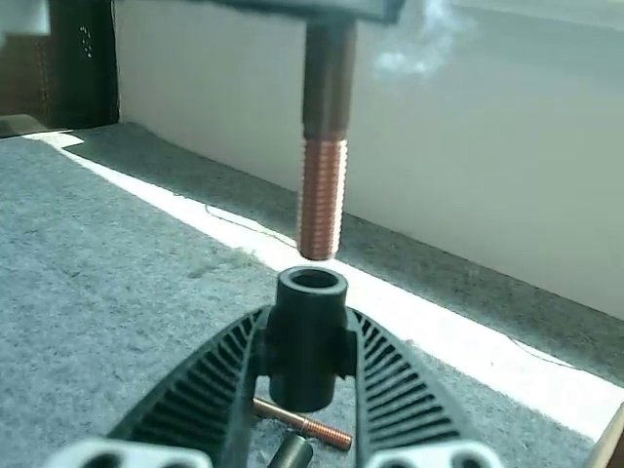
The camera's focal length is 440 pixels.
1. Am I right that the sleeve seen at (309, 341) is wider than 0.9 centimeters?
yes
